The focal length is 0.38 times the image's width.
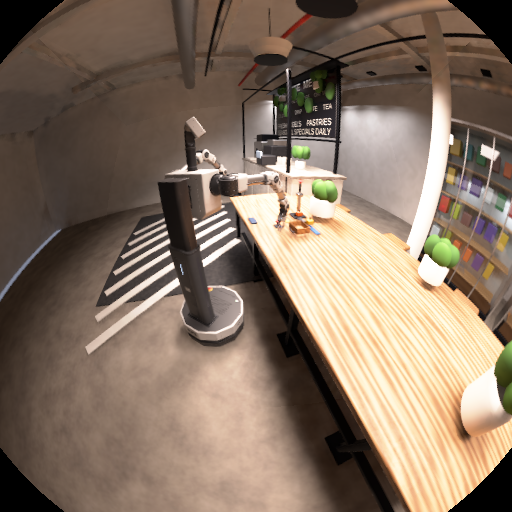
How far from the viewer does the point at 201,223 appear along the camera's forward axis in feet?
11.831

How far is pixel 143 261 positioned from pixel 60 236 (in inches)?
177.83

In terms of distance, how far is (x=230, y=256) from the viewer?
266.3 cm

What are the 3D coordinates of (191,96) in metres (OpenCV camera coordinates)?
(-1.750, -4.327, 3.756)

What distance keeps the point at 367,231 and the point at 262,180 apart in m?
1.169

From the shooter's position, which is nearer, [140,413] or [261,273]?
[140,413]

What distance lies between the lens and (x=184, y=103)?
12.526 feet

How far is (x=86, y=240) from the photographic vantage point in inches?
131.19

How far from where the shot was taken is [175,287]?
83.44 inches

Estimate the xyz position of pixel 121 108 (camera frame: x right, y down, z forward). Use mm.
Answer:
(-3698, -4055, 3248)

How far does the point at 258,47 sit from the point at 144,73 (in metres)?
3.782

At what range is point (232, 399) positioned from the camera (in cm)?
113.4

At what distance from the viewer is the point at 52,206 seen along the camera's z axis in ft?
12.187

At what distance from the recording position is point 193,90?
3.667 meters

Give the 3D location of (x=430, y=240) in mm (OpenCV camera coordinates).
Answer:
(1136, -101, 887)

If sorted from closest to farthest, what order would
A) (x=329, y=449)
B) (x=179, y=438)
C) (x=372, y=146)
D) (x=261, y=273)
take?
(x=329, y=449), (x=179, y=438), (x=261, y=273), (x=372, y=146)

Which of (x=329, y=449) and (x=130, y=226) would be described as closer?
(x=329, y=449)

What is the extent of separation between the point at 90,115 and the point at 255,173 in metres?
5.279

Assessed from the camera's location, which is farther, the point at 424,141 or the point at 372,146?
the point at 372,146

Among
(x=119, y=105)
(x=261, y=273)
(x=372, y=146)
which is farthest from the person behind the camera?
(x=372, y=146)

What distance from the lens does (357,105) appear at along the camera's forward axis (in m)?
4.210

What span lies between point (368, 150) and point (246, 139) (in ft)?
12.229

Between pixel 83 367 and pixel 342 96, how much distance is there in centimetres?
886.2
